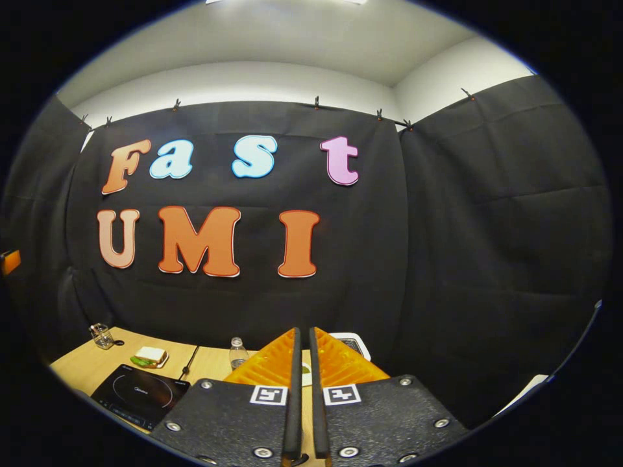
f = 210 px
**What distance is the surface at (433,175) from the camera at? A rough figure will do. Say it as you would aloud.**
Thirty-four inches

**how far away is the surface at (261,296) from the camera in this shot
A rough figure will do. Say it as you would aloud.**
Thirty-two inches

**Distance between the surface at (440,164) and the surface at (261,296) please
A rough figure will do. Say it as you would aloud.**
Forty-two inches

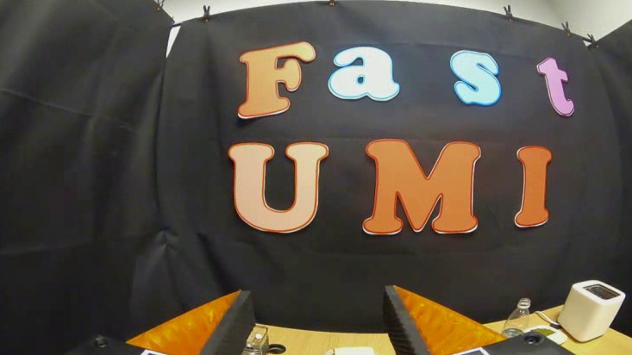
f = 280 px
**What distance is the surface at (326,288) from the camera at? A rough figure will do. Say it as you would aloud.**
Thirty inches

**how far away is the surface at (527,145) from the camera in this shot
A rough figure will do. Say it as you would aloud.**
Twenty-eight inches

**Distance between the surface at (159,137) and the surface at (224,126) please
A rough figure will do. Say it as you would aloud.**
Nine inches

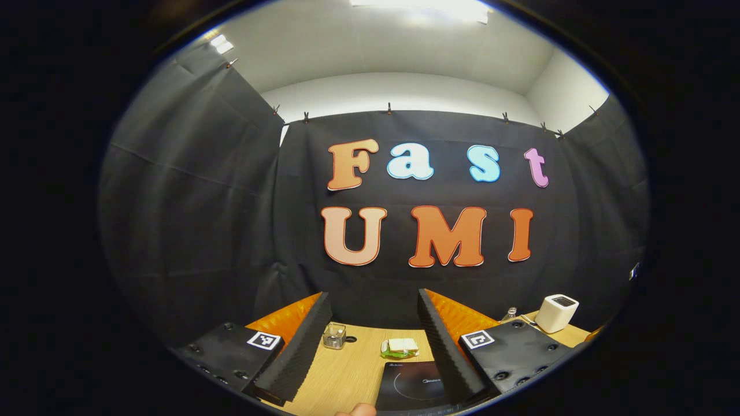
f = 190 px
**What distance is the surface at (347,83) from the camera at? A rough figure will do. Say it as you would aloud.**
Sixty-three inches

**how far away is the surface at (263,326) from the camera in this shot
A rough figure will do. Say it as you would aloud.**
Three inches

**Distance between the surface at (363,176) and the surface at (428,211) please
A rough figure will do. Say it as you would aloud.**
Fifteen inches

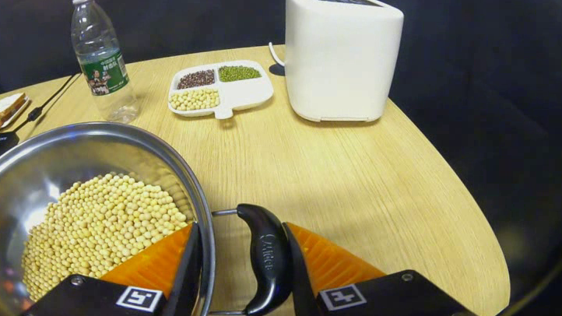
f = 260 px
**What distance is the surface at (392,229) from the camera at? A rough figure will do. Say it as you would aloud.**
Eight inches

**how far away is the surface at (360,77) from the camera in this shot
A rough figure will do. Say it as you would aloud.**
Ten inches

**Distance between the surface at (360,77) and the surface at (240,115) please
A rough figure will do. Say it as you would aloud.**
Six inches

